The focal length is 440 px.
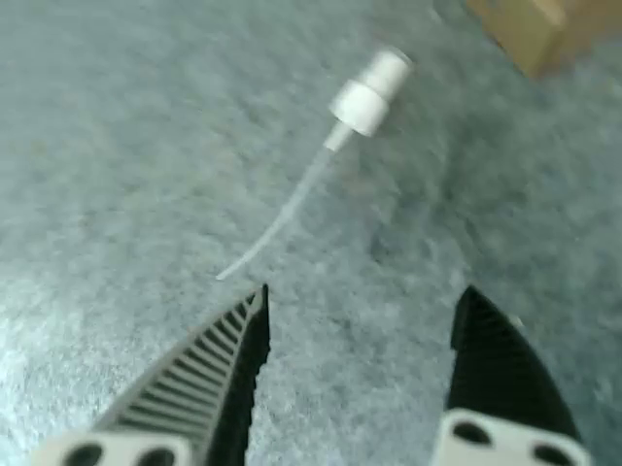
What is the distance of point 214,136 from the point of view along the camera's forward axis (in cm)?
25.9

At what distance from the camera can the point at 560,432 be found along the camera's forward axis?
3.02 inches

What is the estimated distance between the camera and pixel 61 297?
27.7 centimetres

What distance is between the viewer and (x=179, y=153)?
0.868 feet

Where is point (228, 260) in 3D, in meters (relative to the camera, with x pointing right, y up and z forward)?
(-0.046, -0.015, 0.247)

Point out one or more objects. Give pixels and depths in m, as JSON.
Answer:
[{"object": "thin tube", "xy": [283, 215], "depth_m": 0.241}, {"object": "cardboard box", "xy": [530, 29], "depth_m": 0.176}, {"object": "table", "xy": [118, 146], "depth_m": 0.278}]

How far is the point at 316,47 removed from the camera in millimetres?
248

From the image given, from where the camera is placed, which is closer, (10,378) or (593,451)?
(593,451)

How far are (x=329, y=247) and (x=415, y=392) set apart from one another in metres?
0.083

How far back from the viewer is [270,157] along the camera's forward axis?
24.7 cm

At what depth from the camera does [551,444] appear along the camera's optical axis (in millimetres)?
73

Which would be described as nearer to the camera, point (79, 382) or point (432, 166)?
point (432, 166)

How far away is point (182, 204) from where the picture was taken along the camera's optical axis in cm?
26.0

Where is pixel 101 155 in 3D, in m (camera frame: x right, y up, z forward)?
(-0.133, 0.050, 0.281)

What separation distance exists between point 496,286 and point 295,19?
18.3 cm

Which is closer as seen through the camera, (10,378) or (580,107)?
(580,107)

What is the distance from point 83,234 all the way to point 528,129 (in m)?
0.261

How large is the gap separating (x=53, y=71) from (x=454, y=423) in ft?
1.102
